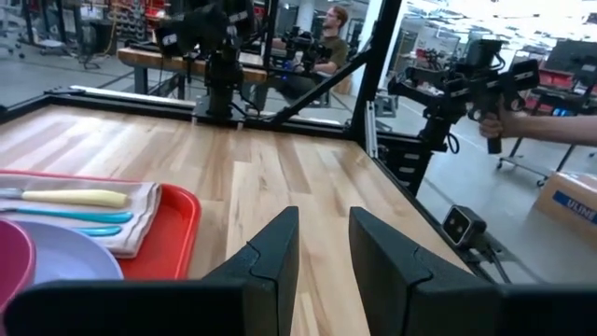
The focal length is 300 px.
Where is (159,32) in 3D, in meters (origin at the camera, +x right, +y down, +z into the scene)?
(-0.255, -0.249, 0.539)

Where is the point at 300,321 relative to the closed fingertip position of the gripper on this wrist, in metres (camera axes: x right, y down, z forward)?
(-0.010, 0.123, 0.173)

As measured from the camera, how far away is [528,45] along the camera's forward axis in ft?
12.76

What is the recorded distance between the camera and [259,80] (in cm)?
168.4

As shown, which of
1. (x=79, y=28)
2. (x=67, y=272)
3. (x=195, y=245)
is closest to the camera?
(x=67, y=272)

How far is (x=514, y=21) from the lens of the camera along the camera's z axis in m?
4.00

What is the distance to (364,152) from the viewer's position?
756 millimetres

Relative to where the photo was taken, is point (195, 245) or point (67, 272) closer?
point (67, 272)

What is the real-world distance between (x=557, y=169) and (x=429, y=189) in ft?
5.79

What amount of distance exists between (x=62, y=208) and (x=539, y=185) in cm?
436.0

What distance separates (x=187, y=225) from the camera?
1.190ft

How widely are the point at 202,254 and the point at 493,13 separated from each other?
517.5cm

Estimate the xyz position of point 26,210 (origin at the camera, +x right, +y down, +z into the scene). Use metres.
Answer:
(-0.301, 0.044, 0.328)

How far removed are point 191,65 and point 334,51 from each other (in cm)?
89.9

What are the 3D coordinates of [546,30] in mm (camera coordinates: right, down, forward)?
(3130, -1787, 3810)

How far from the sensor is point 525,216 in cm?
268.0

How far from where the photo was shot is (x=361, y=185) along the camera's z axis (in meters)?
0.58

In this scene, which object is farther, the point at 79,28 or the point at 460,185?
the point at 79,28

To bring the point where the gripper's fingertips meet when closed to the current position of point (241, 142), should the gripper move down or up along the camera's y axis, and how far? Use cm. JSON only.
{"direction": "up", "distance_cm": 8.2}

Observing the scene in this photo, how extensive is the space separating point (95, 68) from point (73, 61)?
1.395 feet

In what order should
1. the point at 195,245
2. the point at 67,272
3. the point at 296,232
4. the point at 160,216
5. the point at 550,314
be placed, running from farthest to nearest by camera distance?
the point at 160,216
the point at 195,245
the point at 67,272
the point at 296,232
the point at 550,314

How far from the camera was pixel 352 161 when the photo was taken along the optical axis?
68.6 cm

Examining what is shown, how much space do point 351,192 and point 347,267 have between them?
19.9 cm

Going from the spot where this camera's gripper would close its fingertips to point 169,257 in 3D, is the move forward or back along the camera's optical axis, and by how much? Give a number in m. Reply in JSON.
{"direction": "forward", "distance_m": 0.213}

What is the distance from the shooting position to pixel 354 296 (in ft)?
1.06

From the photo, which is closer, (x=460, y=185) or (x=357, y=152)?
(x=357, y=152)

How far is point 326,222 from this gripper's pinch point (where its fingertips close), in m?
0.34
